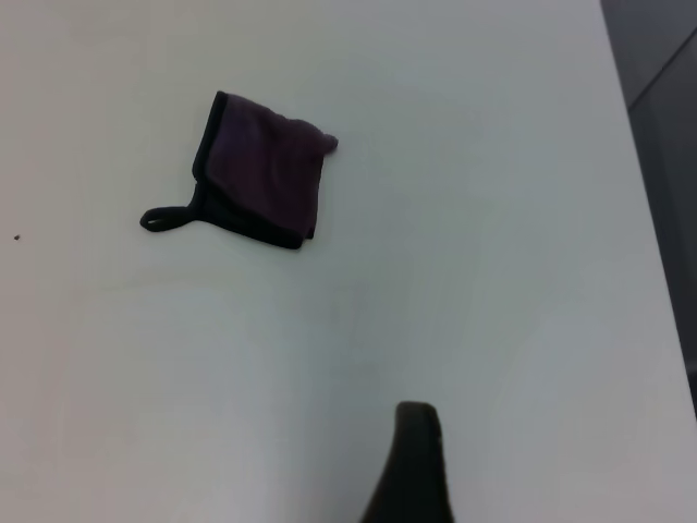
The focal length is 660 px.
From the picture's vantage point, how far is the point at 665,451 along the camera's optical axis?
501 millimetres

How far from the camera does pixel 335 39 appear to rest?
61.0 cm

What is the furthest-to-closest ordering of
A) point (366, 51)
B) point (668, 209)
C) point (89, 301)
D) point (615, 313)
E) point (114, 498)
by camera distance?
point (668, 209)
point (366, 51)
point (615, 313)
point (89, 301)
point (114, 498)

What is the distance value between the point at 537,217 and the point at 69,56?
16.63 inches

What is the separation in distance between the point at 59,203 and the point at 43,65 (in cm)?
13.3

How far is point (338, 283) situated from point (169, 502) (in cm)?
19.8

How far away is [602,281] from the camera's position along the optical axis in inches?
21.52

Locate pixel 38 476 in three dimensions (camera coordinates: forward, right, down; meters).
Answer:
(0.447, -0.203, 0.140)

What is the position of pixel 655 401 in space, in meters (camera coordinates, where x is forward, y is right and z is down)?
(0.514, 0.240, 0.103)

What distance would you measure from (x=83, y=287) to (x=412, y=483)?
17.79 inches

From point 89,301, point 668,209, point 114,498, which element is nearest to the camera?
point 114,498

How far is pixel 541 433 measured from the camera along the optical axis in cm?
49.5

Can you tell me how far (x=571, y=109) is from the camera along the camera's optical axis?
609 mm

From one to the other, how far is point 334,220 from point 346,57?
166 mm

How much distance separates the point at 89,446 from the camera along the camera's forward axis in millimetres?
458

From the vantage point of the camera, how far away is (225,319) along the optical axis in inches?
19.68

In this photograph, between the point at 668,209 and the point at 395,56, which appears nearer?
the point at 395,56

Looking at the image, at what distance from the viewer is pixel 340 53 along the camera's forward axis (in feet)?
1.983

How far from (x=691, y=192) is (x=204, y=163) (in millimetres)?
783

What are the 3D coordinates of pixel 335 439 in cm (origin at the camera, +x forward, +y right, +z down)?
(47.7, -0.5, 12.4)

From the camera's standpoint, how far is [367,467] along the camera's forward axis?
472 mm

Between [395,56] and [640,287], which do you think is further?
[395,56]
